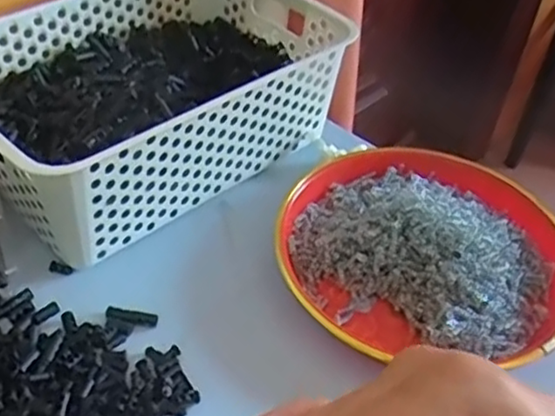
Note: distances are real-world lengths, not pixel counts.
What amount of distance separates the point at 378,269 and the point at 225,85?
0.217 metres

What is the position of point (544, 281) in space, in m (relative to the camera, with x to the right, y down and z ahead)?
(0.200, 0.055, 0.517)

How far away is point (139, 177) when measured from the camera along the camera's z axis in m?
0.472

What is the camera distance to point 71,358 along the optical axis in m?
0.433

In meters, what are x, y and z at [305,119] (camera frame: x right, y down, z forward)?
(0.025, -0.077, 0.588)

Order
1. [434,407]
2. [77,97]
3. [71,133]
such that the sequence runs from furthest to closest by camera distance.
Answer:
[77,97] > [71,133] > [434,407]

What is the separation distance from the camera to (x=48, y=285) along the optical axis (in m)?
0.490

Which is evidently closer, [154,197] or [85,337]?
[85,337]

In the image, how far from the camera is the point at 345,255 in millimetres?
511

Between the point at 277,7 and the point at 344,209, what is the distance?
212 millimetres

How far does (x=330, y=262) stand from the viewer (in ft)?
1.675

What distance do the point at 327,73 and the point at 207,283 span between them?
0.671ft

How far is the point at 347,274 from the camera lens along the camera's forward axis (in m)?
0.508

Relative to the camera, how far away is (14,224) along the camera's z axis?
1.643ft

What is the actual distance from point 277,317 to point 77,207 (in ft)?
0.506

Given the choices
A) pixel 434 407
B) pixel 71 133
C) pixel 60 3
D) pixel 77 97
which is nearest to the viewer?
pixel 434 407

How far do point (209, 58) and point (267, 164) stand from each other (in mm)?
121

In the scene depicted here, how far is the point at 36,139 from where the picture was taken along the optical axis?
0.477 meters

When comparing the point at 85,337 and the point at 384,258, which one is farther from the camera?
the point at 384,258

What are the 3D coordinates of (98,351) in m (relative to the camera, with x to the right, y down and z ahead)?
(-0.119, 0.095, 0.448)

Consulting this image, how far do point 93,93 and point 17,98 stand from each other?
0.249ft

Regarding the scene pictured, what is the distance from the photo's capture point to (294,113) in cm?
57.2

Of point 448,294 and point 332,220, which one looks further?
point 332,220
